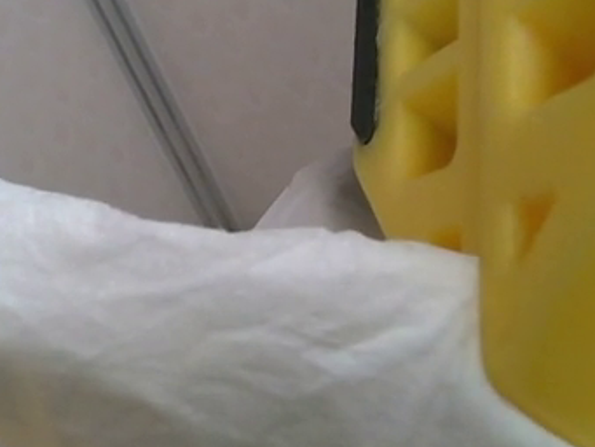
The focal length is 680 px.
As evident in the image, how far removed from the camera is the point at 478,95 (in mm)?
66

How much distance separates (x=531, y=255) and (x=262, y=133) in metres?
0.850

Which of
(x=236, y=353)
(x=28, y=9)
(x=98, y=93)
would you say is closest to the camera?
(x=236, y=353)

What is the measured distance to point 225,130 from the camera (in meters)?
0.917

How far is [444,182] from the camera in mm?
68

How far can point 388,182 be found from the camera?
0.258 feet

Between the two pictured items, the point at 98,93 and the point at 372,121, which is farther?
the point at 98,93

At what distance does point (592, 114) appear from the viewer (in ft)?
0.170

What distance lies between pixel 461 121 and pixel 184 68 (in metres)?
0.849

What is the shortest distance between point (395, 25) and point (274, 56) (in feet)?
2.453

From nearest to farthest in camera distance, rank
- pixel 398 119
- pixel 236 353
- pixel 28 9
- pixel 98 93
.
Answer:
1. pixel 236 353
2. pixel 398 119
3. pixel 28 9
4. pixel 98 93

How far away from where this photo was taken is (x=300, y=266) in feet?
0.172

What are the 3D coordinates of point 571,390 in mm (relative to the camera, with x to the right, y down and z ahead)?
(21, 13, 55)

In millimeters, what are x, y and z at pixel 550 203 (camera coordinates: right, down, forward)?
(19, -2, 55)

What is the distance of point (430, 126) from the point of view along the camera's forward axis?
0.078 meters

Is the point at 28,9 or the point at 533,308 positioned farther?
the point at 28,9

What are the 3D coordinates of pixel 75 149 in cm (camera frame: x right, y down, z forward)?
(-27.2, -9.1, 80.9)

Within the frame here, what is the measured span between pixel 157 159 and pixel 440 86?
886 mm

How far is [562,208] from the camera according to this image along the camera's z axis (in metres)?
0.053

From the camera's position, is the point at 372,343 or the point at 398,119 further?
the point at 398,119

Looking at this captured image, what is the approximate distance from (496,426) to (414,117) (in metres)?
0.036

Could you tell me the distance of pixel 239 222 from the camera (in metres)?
1.026
